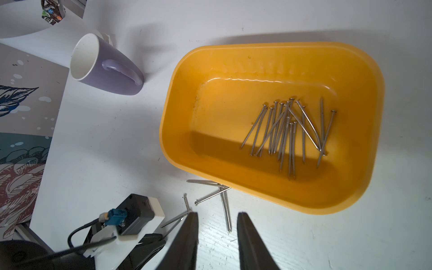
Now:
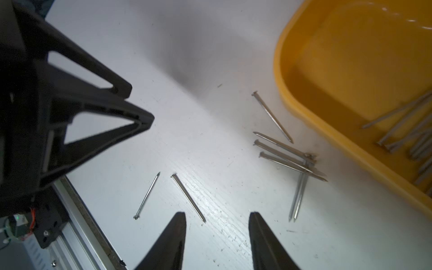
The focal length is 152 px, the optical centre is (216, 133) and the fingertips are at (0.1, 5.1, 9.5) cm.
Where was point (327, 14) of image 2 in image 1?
[196, 92]
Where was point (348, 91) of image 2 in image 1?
[225, 130]
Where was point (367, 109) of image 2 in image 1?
[239, 136]
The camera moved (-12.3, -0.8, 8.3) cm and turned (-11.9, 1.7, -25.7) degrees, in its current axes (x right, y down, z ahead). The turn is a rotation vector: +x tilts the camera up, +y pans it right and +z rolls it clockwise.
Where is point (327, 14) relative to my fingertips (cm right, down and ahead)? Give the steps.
Same point in image 1: (196, 92)
Lens distortion: small
Without the rotation = (196, 92) rotated by (11.9, -1.7, 25.7) degrees = (219, 50)
Shift in x = 219 − 327 = -108 px
Pixels from centre = 219 − 216 = 3 px
Depth = (focal length × move right − pixels from centre × move ahead) ÷ shift = (152 × (-12.3) − 3 × 8.3) ÷ (-108) = (-1869.6 − 24.9) ÷ (-108) = -1894.5 ÷ (-108) = 17.5 cm
Right of the camera ≈ 12.9 cm
Down from the camera ≈ -12.8 cm
Offset = (right, down, depth) − fingertips = (12.9, -12.8, 17.5) − (0.1, 5.1, 9.5) = (12.8, -17.9, 8.0) cm
Between the fingers? no
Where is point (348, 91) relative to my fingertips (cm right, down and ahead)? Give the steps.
Same point in image 1: (225, 130)
Lens distortion: small
Without the rotation = (225, 130) rotated by (11.9, -1.7, 25.7) degrees = (228, 102)
Shift in x = 228 − 348 = -120 px
Pixels from centre = 228 − 216 = 12 px
Depth = (focal length × move right − pixels from centre × move ahead) ÷ shift = (152 × (-12.3) − 12 × 8.3) ÷ (-120) = (-1869.6 − 99.6) ÷ (-120) = -1969.2 ÷ (-120) = 16.4 cm
Right of the camera ≈ 14.3 cm
Down from the camera ≈ -4.2 cm
Offset = (right, down, depth) − fingertips = (14.3, -4.2, 16.4) − (0.1, 5.1, 9.5) = (14.2, -9.3, 6.9) cm
Between the fingers? no
